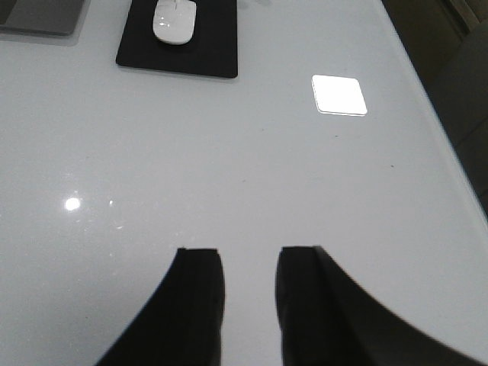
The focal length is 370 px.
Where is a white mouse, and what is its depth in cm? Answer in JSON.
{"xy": [174, 20], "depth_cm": 53.8}
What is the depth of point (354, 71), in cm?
57.3
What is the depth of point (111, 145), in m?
0.424
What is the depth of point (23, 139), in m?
0.410
